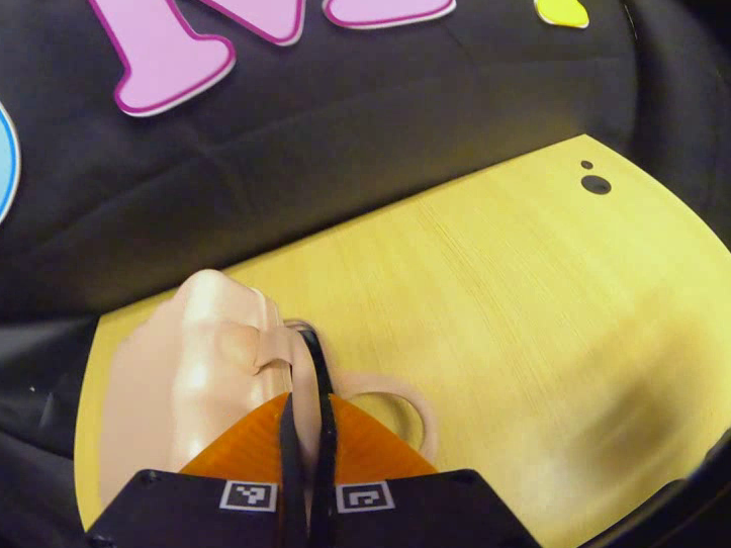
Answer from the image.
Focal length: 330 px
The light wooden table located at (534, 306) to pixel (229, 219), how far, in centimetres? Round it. About 42 centimetres.
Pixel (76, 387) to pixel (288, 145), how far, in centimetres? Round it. About 83 centimetres.
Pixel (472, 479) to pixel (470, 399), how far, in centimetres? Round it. About 28 centimetres.
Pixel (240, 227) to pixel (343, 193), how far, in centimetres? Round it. About 15 centimetres.
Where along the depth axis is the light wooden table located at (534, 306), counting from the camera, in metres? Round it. About 0.38 metres.
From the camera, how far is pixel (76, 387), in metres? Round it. About 0.53 metres.
